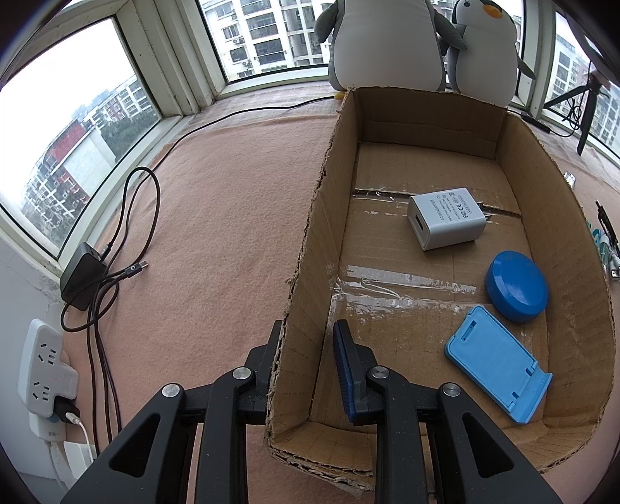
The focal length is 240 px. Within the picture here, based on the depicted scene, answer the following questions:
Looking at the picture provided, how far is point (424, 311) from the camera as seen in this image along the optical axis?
0.127 m

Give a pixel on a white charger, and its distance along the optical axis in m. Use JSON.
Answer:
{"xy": [446, 217], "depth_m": 0.130}

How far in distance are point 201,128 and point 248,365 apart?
399 millimetres

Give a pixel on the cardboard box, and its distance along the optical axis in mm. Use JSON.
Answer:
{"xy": [306, 248], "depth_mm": 93}

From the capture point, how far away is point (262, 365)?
0.082 m

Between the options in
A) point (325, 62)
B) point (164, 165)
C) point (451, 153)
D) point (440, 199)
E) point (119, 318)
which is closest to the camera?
point (440, 199)

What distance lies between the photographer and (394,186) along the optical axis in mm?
178

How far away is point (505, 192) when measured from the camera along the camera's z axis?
0.519ft

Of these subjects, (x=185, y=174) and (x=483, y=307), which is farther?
(x=185, y=174)

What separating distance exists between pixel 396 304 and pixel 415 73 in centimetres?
31.2

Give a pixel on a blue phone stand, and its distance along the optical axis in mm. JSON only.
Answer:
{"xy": [498, 363], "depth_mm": 93}

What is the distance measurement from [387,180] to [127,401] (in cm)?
28.4

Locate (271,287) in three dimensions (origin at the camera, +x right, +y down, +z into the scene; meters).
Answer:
(-0.026, 0.015, 0.157)

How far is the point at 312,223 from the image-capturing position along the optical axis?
0.100 m

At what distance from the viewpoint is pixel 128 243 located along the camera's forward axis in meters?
0.214

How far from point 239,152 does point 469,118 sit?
25.6 centimetres

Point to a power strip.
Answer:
(47, 365)

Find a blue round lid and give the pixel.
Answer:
[517, 286]

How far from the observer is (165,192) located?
245mm

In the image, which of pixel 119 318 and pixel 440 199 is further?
pixel 119 318

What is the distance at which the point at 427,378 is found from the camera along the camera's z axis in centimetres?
10.7

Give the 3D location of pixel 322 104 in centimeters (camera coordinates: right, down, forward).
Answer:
(1.8, -23.5, 29.5)
